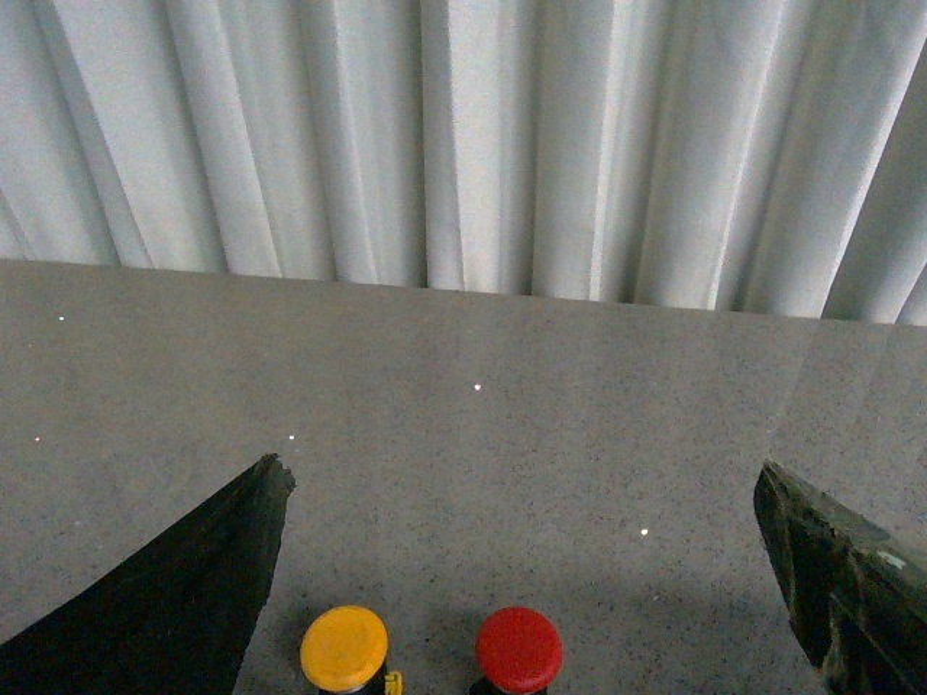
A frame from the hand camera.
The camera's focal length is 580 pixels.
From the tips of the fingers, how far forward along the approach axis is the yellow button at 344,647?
Looks like 7.5 cm.
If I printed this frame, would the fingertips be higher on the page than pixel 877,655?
Yes.
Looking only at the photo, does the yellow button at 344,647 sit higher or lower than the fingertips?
The yellow button at 344,647 is lower in the photo.
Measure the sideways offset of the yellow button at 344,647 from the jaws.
Estimate: 6.0 cm to the left.
